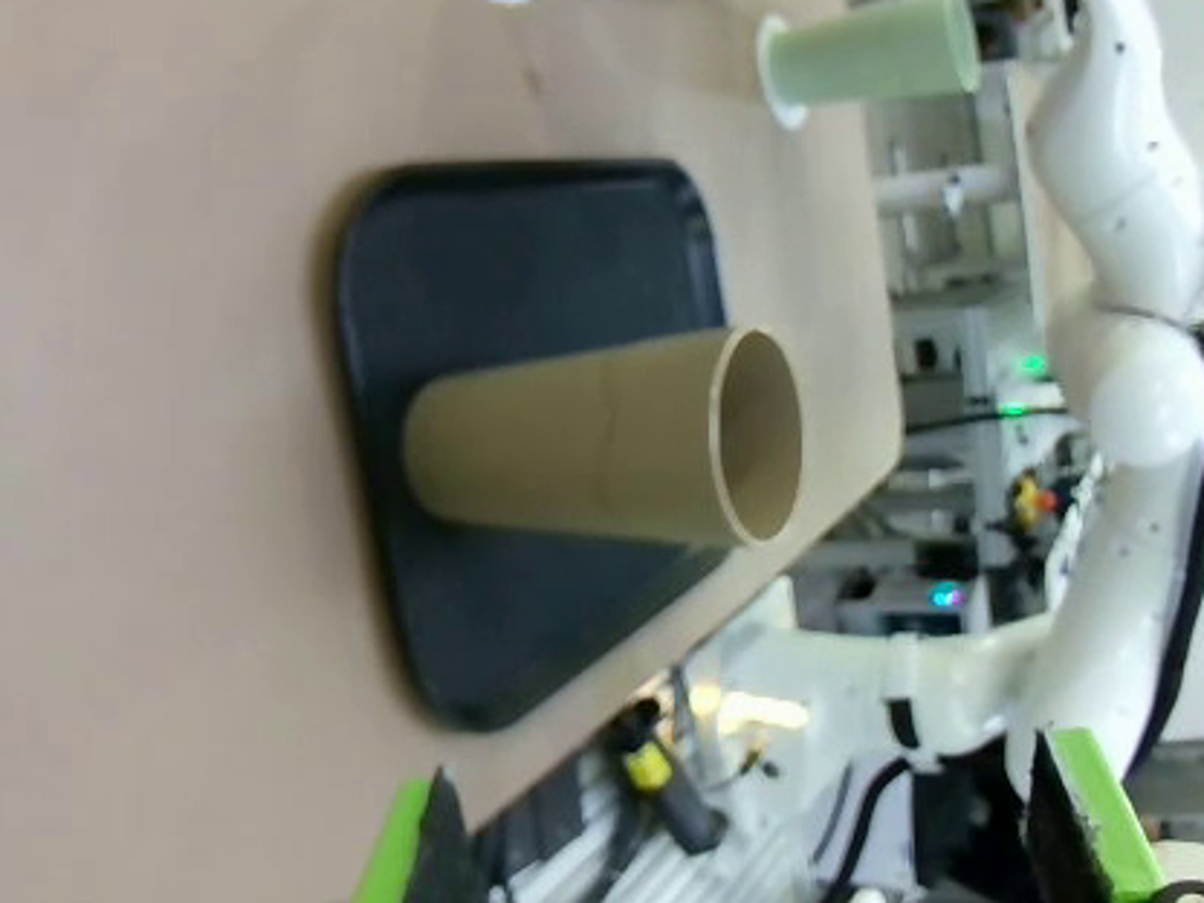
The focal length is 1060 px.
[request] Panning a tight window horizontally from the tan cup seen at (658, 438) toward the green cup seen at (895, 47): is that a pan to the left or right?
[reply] right
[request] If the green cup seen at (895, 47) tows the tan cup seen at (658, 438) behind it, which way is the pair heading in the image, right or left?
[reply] right
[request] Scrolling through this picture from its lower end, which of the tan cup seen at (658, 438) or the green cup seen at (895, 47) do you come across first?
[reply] the tan cup
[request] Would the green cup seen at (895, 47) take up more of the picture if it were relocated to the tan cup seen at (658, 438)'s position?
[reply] yes
